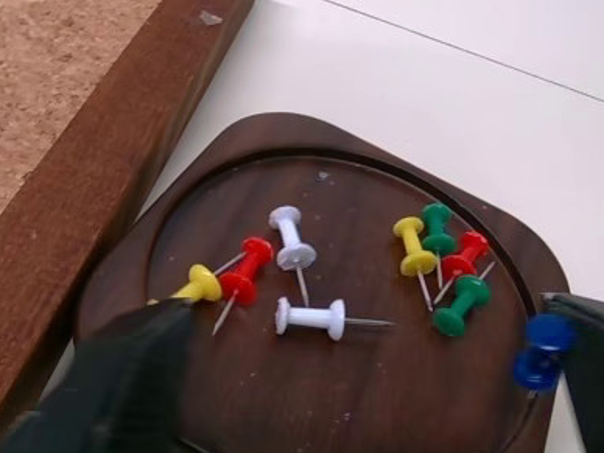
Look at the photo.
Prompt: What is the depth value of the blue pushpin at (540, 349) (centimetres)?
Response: 10.3

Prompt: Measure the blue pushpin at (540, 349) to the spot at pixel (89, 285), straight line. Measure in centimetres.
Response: 8.0

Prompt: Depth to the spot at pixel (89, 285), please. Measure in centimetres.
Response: 10.9

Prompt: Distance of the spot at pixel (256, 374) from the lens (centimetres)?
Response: 11.1

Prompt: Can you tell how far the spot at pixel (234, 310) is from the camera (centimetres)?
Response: 11.8

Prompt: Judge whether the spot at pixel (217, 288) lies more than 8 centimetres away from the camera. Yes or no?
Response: Yes

